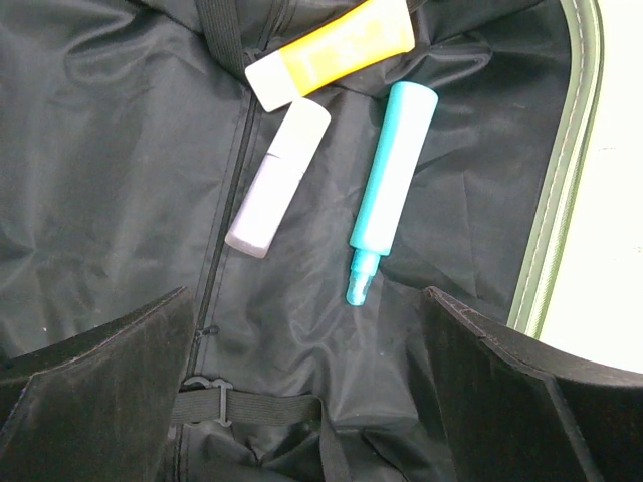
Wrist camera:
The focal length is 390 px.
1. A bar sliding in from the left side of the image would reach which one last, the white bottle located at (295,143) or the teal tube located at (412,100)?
The teal tube.
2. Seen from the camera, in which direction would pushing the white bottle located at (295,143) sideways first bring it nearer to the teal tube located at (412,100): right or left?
Right.
